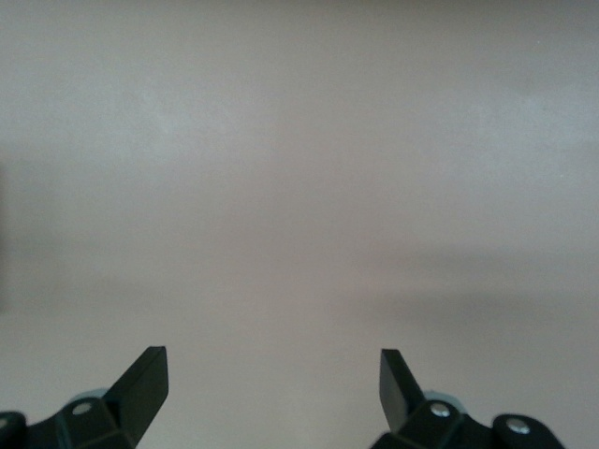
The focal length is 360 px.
Any idea how far the spot at pixel (358,119) is from the spot at pixel (245,185) in centimetres? Use a full sentence.

As the crow flies, the spot at pixel (358,119) to the spot at pixel (245,185) is 19.4cm.

Let me know the depth of the spot at pixel (430,201). I need it in centimetres. Use a full sentence.

Along the camera's viewing axis, the spot at pixel (430,201) is 54.1cm out.

what depth is the spot at pixel (358,119) at
I need it in centimetres. Use a full sentence.

The spot at pixel (358,119) lies at roughly 52.7cm from the camera.

Distance between the spot at pixel (430,201) and the spot at pixel (498,410) please
I need it in centimetres. Use a full sentence.

The Euclidean distance from the spot at pixel (430,201) to the spot at pixel (498,410) measures 36.5cm.

How far is the spot at pixel (210,380) from where the picture was taken in centimetres? Use a full sentence.

The spot at pixel (210,380) sits 59.5cm from the camera.

What distance is there between the spot at pixel (513,398) and the spot at pixel (210,380) in centimetres? Use a full sentence.

A string stretched from the spot at pixel (513,398) to the spot at pixel (210,380) would measure 49.6cm.

